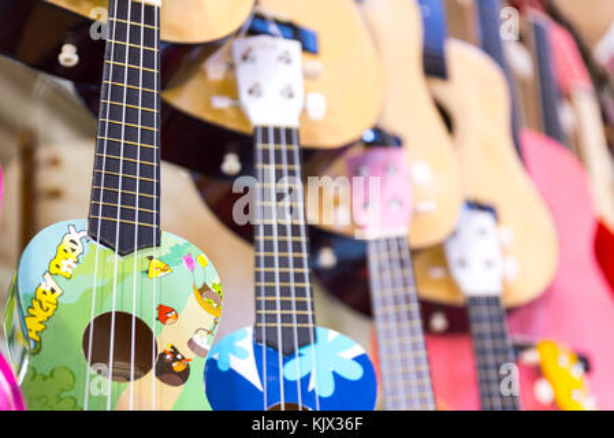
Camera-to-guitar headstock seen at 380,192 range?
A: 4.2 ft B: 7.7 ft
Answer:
A
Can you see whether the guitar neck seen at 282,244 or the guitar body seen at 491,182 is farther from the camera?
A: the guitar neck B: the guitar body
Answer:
B
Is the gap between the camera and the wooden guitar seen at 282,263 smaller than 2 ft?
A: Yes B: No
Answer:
B
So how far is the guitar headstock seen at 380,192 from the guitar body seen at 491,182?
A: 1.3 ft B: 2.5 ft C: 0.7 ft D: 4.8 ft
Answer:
C
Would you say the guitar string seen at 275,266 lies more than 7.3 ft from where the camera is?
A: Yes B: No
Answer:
B
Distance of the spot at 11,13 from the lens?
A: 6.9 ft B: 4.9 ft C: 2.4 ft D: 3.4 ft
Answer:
D
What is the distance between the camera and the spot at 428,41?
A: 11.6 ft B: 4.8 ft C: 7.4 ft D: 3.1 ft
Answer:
B
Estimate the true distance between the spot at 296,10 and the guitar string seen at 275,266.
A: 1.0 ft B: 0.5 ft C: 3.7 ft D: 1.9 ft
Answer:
A
